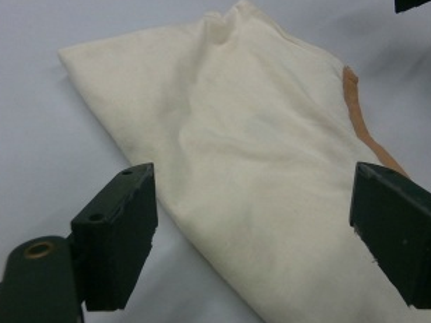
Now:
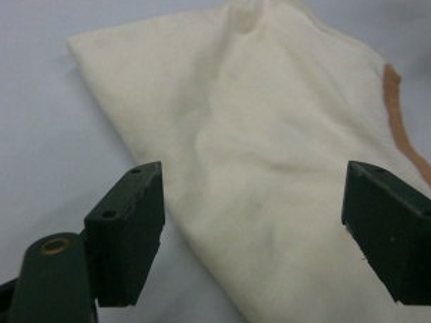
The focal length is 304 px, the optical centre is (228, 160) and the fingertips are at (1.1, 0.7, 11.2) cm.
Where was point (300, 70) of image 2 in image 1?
[269, 74]
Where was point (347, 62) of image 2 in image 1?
[311, 66]
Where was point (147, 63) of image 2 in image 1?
[133, 70]
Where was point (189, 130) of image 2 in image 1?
[173, 126]
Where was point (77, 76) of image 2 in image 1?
[69, 83]
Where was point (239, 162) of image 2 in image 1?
[219, 153]
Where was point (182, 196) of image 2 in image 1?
[169, 181]
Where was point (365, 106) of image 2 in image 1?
[329, 103]
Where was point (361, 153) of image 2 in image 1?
[326, 142]
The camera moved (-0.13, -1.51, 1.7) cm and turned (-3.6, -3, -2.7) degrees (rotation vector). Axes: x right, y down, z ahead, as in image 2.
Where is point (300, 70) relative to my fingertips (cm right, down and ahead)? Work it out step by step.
Same point in image 1: (269, 74)
Lens distortion: small
Without the rotation = (269, 74) rotated by (3.6, 3, 2.7) degrees = (291, 55)
Disparity in y = 55 − 70 = -15 px
Pixels from centre = 55 − 160 = -105 px
Depth = (focal length × move down − pixels from centre × move ahead) / disparity = (304 × (-1.51) − (-105) × 1.7) / (-15) = (-459.04 − (-178.5)) / (-15) = -280.54 / (-15) = 18.7 cm
Right of the camera = (x − centre x) × depth / focal length = (300 − 228) × 18.7 / 304 = 4.4 cm
Down from the camera = (y − centre y) × depth / focal length = (70 − 160) × 18.7 / 304 = -5.5 cm
Offset = (right, down, depth) − fingertips = (4.4, -5.5, 18.7) − (1.1, 0.7, 11.2) = (3.3, -6.2, 7.5) cm
Is that point where the fingertips would close? no
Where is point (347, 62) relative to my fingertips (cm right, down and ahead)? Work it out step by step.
Same point in image 1: (311, 66)
Lens distortion: small
Without the rotation = (311, 66) rotated by (3.6, 3, 2.7) degrees = (335, 47)
Disparity in y = 47 − 62 = -15 px
Pixels from centre = 47 − 160 = -113 px
Depth = (focal length × move down − pixels from centre × move ahead) / disparity = (304 × (-1.51) − (-113) × 1.7) / (-15) = (-459.04 − (-192.1)) / (-15) = -266.94 / (-15) = 17.8 cm
Right of the camera = (x − centre x) × depth / focal length = (347 − 228) × 17.8 / 304 = 7.0 cm
Down from the camera = (y − centre y) × depth / focal length = (62 − 160) × 17.8 / 304 = -5.7 cm
Offset = (right, down, depth) − fingertips = (7.0, -5.7, 17.8) − (1.1, 0.7, 11.2) = (5.9, -6.4, 6.6) cm
Is that point where the fingertips would close? no
